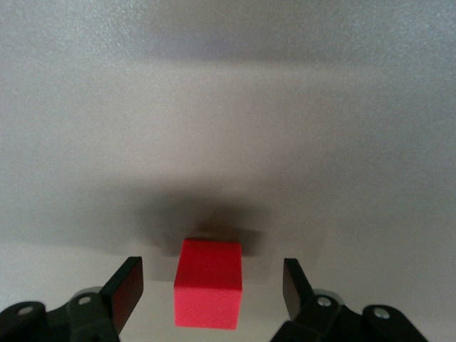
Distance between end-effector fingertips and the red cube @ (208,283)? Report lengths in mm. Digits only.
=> 25
